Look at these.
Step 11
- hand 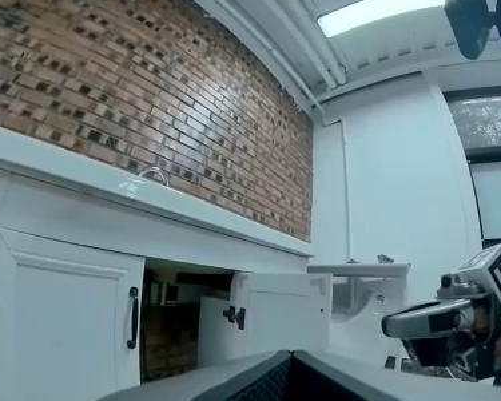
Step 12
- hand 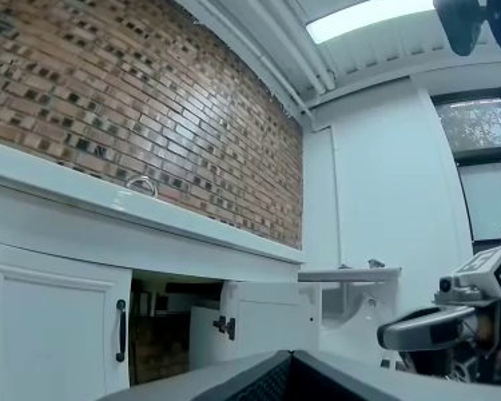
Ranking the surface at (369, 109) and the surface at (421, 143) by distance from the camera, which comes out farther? The surface at (369, 109).
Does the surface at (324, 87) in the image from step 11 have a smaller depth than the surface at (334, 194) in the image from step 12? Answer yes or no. No.
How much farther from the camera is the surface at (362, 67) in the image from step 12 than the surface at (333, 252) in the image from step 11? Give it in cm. 39.3 cm.
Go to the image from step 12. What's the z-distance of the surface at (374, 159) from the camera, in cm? Around 156.0 cm.
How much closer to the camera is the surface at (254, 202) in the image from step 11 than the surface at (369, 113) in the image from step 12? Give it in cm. 45.9 cm.
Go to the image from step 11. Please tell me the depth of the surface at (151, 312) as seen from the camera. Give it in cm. Around 71.8 cm.
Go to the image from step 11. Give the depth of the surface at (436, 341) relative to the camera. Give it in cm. Around 14.1 cm.
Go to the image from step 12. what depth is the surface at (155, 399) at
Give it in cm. Around 4.7 cm.
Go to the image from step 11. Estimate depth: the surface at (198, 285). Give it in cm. Around 83.2 cm.
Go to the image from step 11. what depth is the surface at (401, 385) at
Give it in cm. Around 4.1 cm.
